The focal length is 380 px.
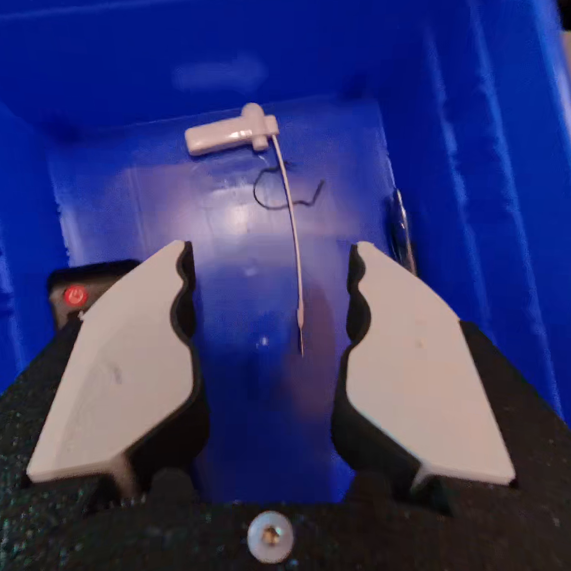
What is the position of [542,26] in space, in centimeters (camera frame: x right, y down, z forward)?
(8.2, -8.3, 12.1)

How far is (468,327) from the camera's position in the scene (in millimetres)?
90

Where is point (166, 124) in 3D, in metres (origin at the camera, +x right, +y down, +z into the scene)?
(-0.065, -0.088, 0.202)

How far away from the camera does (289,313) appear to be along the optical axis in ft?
0.693

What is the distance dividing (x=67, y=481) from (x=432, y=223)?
0.603ft

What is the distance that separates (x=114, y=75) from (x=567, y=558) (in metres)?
0.201

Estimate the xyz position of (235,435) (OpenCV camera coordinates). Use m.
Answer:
(-0.027, 0.081, 0.207)

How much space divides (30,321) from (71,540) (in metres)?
0.134

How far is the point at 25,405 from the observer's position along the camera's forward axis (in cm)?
6.9

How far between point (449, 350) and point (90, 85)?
0.584 ft

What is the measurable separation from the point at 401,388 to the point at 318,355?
14.0 cm

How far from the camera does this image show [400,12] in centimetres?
16.1

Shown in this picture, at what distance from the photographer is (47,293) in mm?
169

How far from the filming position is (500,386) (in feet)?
0.250

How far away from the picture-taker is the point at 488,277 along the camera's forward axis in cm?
16.7

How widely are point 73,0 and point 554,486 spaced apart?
179 mm

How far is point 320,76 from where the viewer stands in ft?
0.640

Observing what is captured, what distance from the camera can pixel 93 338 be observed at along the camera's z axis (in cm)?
8.4
